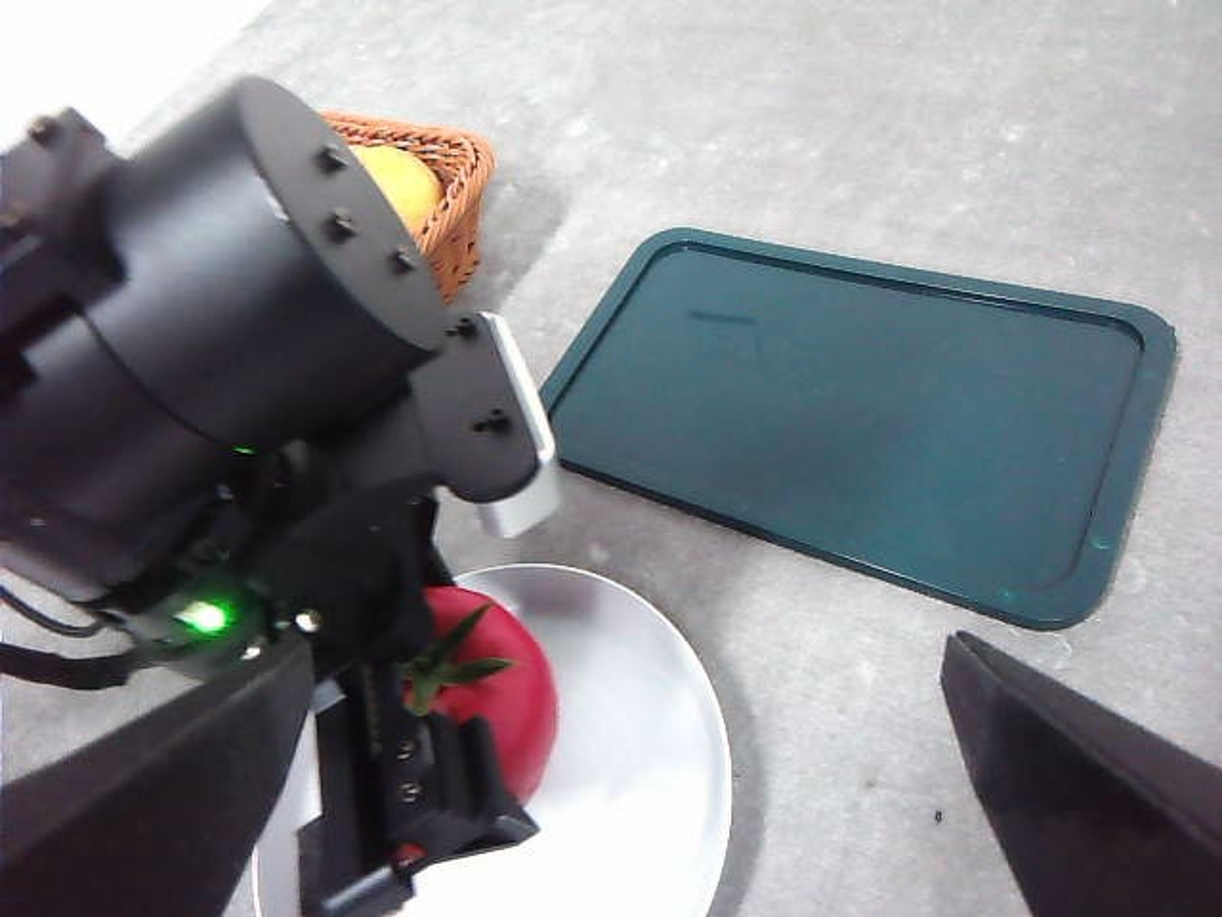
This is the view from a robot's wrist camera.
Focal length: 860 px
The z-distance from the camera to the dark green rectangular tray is 389 millimeters.
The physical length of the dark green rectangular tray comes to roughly 267 millimeters.
